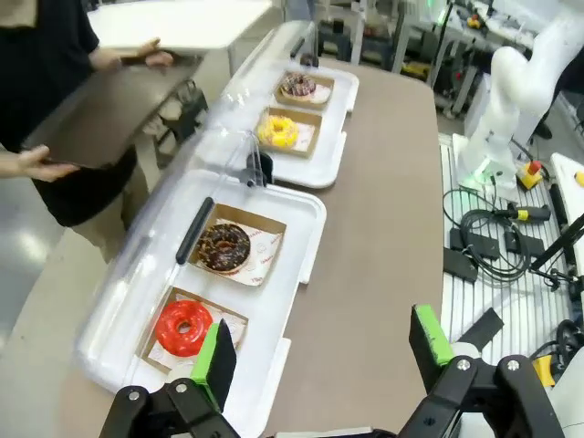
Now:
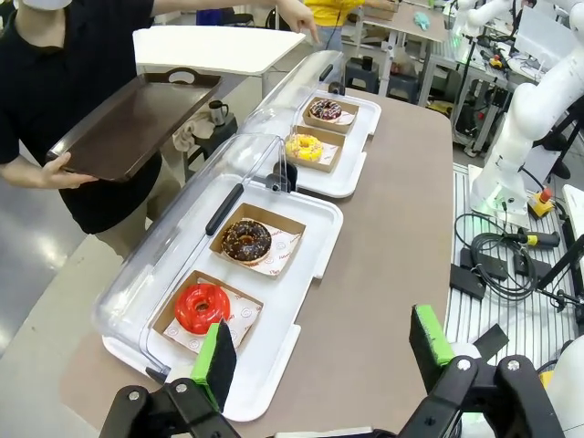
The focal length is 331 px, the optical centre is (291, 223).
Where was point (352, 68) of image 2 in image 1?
[323, 32]
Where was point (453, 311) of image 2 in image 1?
[446, 297]
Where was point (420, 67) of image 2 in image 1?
[393, 28]
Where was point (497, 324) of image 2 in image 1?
[491, 308]
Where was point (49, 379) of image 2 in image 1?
[44, 386]
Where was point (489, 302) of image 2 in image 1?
[482, 284]
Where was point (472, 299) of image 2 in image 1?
[464, 283]
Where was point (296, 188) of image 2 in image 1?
[272, 180]
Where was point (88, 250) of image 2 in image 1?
[66, 247]
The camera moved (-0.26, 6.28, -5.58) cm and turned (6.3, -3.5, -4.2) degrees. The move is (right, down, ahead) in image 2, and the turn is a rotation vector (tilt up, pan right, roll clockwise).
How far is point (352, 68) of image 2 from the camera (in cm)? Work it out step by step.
Match in image 1: (323, 32)
Lens distortion: too large to triangulate
Estimated depth ≈ 251.9 cm
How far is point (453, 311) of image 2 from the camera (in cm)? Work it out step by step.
Match in image 1: (446, 297)
Lens distortion: too large to triangulate
Estimated depth ≈ 72.0 cm
